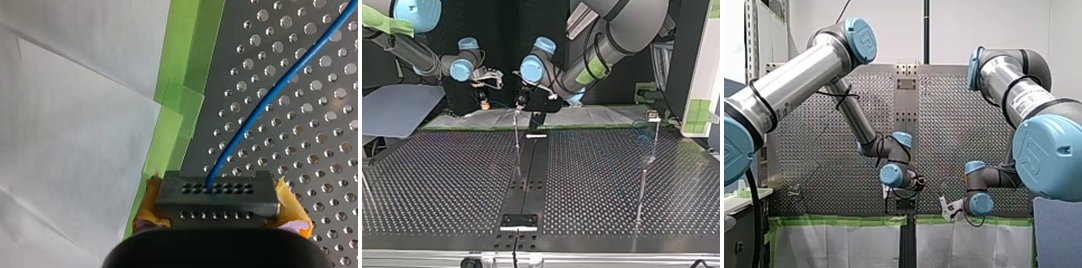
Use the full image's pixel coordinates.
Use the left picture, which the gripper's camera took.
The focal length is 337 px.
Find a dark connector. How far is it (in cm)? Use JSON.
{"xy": [217, 194], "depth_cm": 12.0}
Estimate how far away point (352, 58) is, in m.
0.262
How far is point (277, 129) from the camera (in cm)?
29.9
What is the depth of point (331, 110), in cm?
27.8
